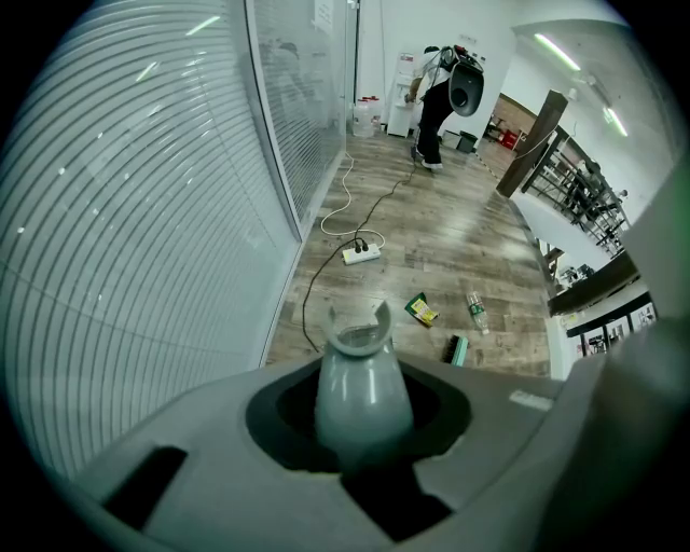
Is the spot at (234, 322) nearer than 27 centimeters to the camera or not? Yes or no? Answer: No
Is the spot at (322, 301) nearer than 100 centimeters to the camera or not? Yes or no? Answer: Yes
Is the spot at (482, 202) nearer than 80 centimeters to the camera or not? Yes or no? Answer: No
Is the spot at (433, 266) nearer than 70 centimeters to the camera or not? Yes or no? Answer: No
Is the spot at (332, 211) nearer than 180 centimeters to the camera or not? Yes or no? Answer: Yes
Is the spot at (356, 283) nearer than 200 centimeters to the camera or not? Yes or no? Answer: Yes
